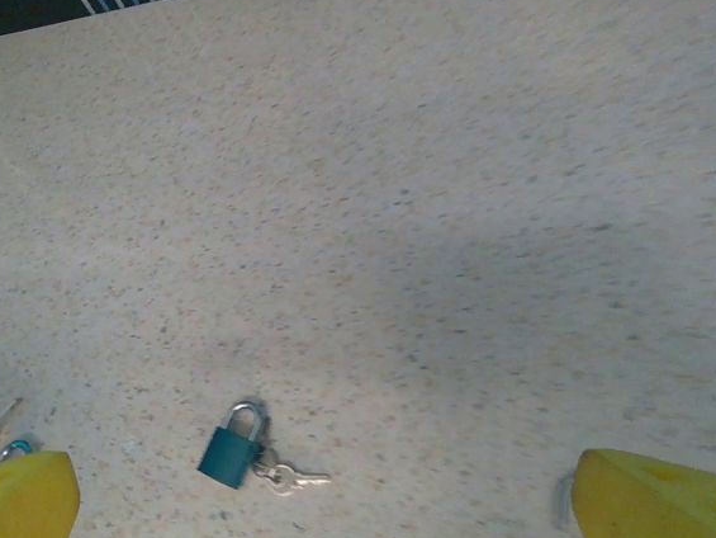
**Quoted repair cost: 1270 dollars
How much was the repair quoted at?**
The repair was quoted at 1270 dollars.

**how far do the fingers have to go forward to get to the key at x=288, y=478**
4.4 inches

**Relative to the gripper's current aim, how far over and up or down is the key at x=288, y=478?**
0.6 inches left, 4.7 inches down

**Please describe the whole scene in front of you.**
I'm looking down at a pale, speckled surface that is mostly empty. A teal padlock with a metal shackle lies near the bottom with some silver keys beside it. Yellow gripper fingers show in the lower corners, and parts of other objects peek in near them.

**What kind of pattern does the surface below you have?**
Small grey and tan speckles

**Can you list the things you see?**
I see a teal padlock, some silver keys, a speckled surface, my yellow gripper fingers and a few partly hidden objects at the edges.

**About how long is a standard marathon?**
A standard marathon is about 42.2 kilometres long.

